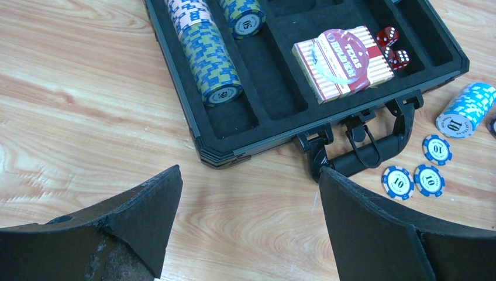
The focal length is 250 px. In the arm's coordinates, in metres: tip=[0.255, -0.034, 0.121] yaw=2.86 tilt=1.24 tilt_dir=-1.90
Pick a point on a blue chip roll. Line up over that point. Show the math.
Blue chip roll: at (243, 13)
Where the gripper would land: (233, 197)
Error right in the image: about -0.002 m
Error up in the image: about 0.167 m
Image right, in the arm's axes = (cos(yaw), sin(yaw)) = (cos(2.86), sin(2.86)) = (-0.961, 0.278)
Image up, in the arm's axes = (-sin(yaw), cos(yaw)) = (-0.278, -0.961)
Move = error right * image right + error up * image up = -0.002 * (-0.961, 0.278) + 0.167 * (-0.278, -0.961) = (-0.045, -0.161) m
Goal = tip + move = (0.255, -0.034) + (-0.045, -0.161) = (0.210, -0.195) m
Distance to move = sqrt((-0.045)^2 + (-0.161)^2) = 0.167 m
Lined up before moving (within 0.02 m)? 0.167 >= 0.02, so no
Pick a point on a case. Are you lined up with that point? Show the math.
Case: at (276, 115)
Where the gripper would land: (233, 197)
Error right in the image: about 0.037 m
Error up in the image: about 0.077 m
Image right, in the arm's axes = (cos(yaw), sin(yaw)) = (cos(2.86), sin(2.86)) = (-0.961, 0.278)
Image up, in the arm's axes = (-sin(yaw), cos(yaw)) = (-0.278, -0.961)
Move = error right * image right + error up * image up = 0.037 * (-0.961, 0.278) + 0.077 * (-0.278, -0.961) = (-0.057, -0.064) m
Goal = tip + move = (0.255, -0.034) + (-0.057, -0.064) = (0.198, -0.098) m
Distance to move = sqrt((-0.057)^2 + (-0.064)^2) = 0.086 m
Lined up (within 0.02 m)? 0.086 >= 0.02, so no
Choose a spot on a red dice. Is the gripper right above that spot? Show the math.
Red dice: at (388, 36)
Where the gripper would land: (233, 197)
Error right in the image: about 0.171 m
Error up in the image: about 0.184 m
Image right, in the arm's axes = (cos(yaw), sin(yaw)) = (cos(2.86), sin(2.86)) = (-0.961, 0.278)
Image up, in the arm's axes = (-sin(yaw), cos(yaw)) = (-0.278, -0.961)
Move = error right * image right + error up * image up = 0.171 * (-0.961, 0.278) + 0.184 * (-0.278, -0.961) = (-0.215, -0.129) m
Goal = tip + move = (0.255, -0.034) + (-0.215, -0.129) = (0.040, -0.163) m
Distance to move = sqrt((-0.215)^2 + (-0.129)^2) = 0.251 m
Lined up (within 0.02 m)? 0.251 >= 0.02, so no
